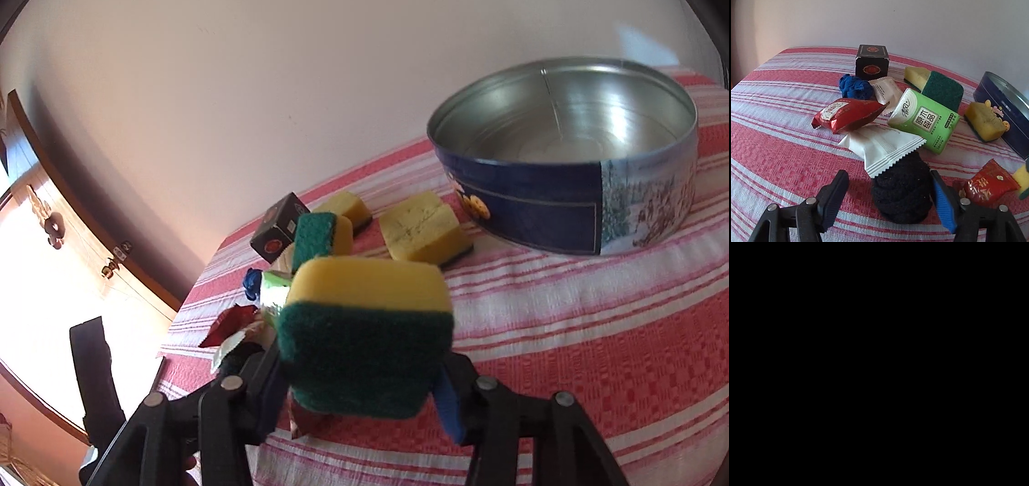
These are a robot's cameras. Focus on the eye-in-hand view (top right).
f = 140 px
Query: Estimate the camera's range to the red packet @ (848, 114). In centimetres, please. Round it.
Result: About 11 centimetres
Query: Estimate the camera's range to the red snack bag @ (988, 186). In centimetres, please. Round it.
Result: About 9 centimetres
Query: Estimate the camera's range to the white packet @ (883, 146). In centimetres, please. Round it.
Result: About 10 centimetres
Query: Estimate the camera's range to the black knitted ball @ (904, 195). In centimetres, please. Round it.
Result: About 9 centimetres
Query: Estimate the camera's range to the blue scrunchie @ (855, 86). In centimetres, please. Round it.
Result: About 19 centimetres
